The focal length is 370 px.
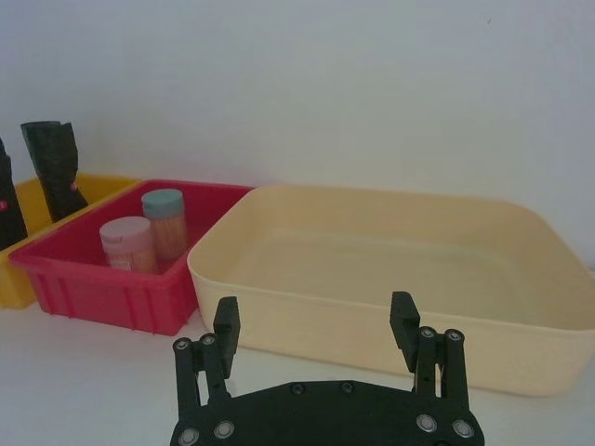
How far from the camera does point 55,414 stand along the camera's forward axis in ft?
0.853

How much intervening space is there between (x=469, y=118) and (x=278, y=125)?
0.730ft

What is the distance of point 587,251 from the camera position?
415 millimetres

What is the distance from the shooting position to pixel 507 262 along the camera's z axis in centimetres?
38.9

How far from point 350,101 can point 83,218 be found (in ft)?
1.077

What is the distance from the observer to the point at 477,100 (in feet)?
1.250

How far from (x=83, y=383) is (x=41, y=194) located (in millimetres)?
335

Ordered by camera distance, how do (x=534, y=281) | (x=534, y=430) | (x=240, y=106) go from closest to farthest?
1. (x=534, y=430)
2. (x=534, y=281)
3. (x=240, y=106)

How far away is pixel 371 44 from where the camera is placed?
1.280 ft

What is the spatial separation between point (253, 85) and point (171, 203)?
179 millimetres

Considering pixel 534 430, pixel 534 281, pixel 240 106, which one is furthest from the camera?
pixel 240 106

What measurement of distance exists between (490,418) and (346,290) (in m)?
0.166

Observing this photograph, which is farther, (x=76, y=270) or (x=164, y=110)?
(x=164, y=110)

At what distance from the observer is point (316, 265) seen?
41.9 cm

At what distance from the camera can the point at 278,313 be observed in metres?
0.265

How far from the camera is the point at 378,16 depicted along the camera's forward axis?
0.376 meters

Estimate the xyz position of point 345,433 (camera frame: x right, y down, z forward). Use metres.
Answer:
(0.014, 0.056, 0.097)

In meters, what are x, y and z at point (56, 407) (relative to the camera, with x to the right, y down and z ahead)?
(-0.174, 0.135, 0.265)

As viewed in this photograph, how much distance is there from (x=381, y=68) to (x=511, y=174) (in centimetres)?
18.4

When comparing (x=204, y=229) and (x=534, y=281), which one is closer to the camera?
(x=534, y=281)

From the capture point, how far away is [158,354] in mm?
304

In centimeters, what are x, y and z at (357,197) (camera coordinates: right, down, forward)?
(7.7, -3.2, 44.6)

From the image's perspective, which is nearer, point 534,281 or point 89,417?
point 89,417
